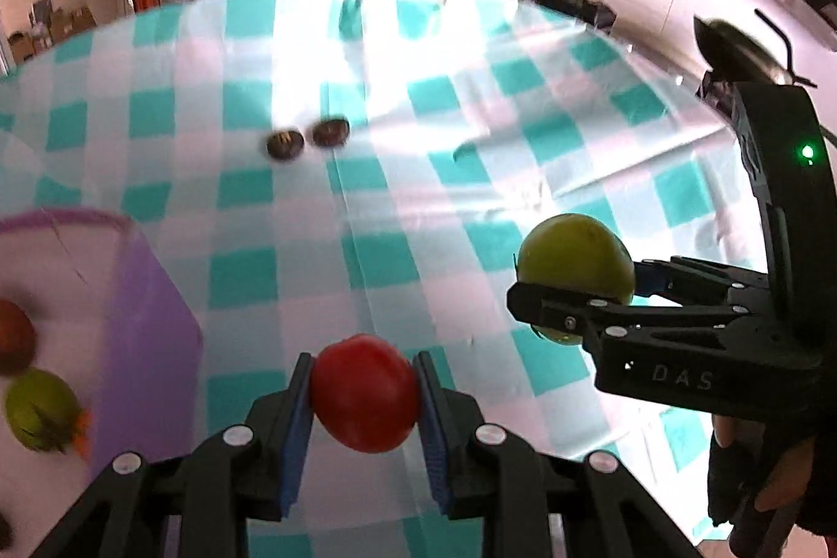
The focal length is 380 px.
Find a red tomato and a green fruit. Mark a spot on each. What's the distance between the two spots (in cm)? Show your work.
Red tomato: pixel (362, 384), depth ~ 10.1 cm
Green fruit: pixel (571, 251), depth ~ 14.5 cm
Difference in the image plane ~ 9.7 cm
Depth difference = 14.5 - 10.1 = 4.4 cm
Distance = sqrt(difference in the image plane**2 + depth difference**2) = sqrt(9.7**2 + 4.4**2) = 10.7 cm
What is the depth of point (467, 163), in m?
0.38
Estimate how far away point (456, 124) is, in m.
0.40
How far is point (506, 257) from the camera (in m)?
0.31
